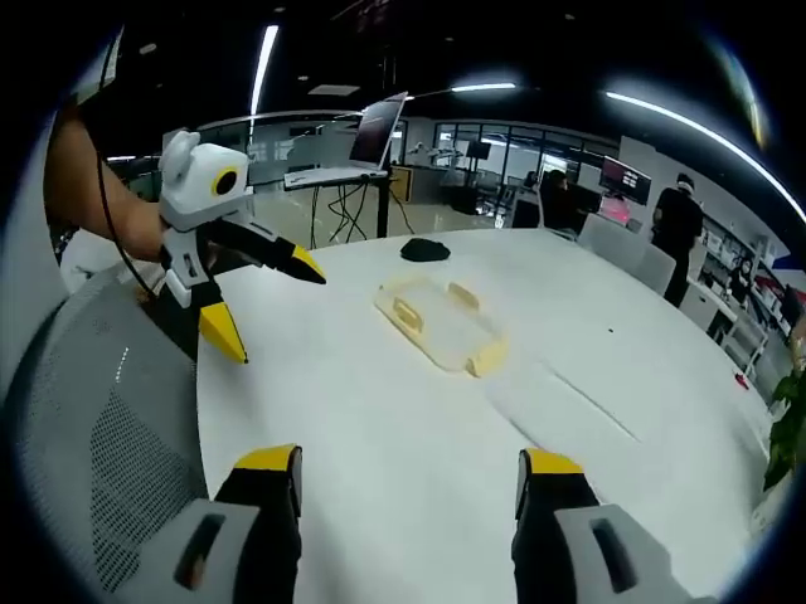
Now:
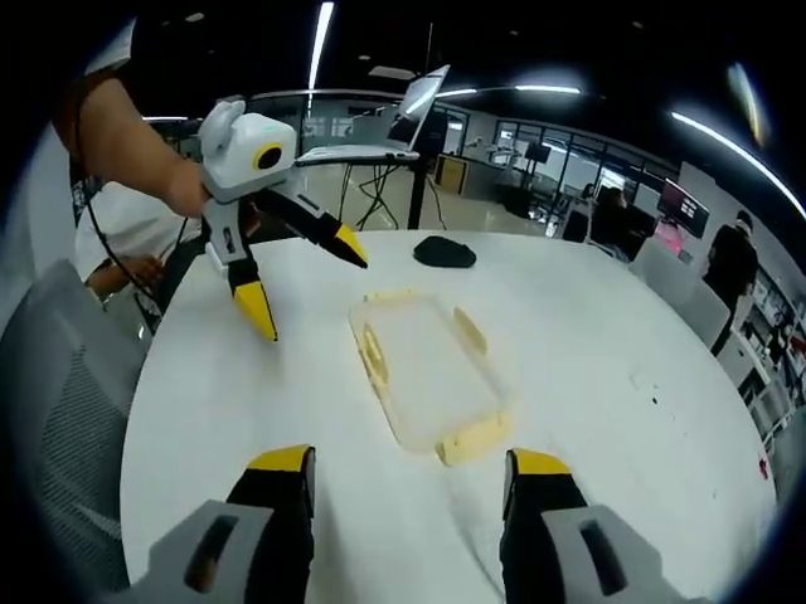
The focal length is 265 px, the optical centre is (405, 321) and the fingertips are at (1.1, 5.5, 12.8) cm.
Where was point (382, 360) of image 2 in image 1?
[417, 317]
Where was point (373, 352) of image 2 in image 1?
[408, 315]
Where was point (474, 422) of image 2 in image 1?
[485, 346]
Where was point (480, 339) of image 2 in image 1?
[473, 300]
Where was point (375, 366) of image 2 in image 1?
[411, 324]
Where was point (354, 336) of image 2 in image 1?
[382, 312]
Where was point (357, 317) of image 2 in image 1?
[381, 299]
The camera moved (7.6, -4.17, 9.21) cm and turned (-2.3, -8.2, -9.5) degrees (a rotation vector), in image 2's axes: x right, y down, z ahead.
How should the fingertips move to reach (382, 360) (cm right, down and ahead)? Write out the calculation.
In image 1: (417, 317)
Lens distortion: small
With the camera's turn undone = (417, 317) rotated by (2.3, 8.2, 9.5) degrees = (457, 311)
Parallax in x = 457 - 382 = 75 px
Pixels from centre = 457 - 405 = 52 px
Depth = (focal length * move right - pixels from centre * move ahead) / parallax = (265 * 7.6 - 52 * 9.21) / 75 = (2014 - 478.92) / 75 = 1535.08 / 75 = 20.5 cm
Right of the camera = (x - centre x) * depth / focal length = (382 - 405) * 20.5 / 265 = -1.8 cm
Down from the camera = (y - centre y) * depth / focal length = (360 - 321) * 20.5 / 265 = 3.0 cm
Offset = (right, down, depth) - fingertips = (-1.8, 3.0, 20.5) - (1.1, 5.5, 12.8) = (-2.9, -2.5, 7.7) cm
Is that point where the fingertips would close? no
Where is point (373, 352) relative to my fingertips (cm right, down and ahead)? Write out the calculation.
In image 1: (408, 315)
Lens distortion: small
With the camera's turn undone = (408, 315) rotated by (2.3, 8.2, 9.5) degrees = (448, 308)
Parallax in x = 448 - 373 = 75 px
Pixels from centre = 448 - 405 = 43 px
Depth = (focal length * move right - pixels from centre * move ahead) / parallax = (265 * 7.6 - 43 * 9.21) / 75 = (2014 - 396.03) / 75 = 1617.97 / 75 = 21.6 cm
Right of the camera = (x - centre x) * depth / focal length = (373 - 405) * 21.6 / 265 = -2.6 cm
Down from the camera = (y - centre y) * depth / focal length = (352 - 321) * 21.6 / 265 = 2.5 cm
Offset = (right, down, depth) - fingertips = (-2.6, 2.5, 21.6) - (1.1, 5.5, 12.8) = (-3.7, -3.0, 8.8) cm
Is that point where the fingertips would close? no
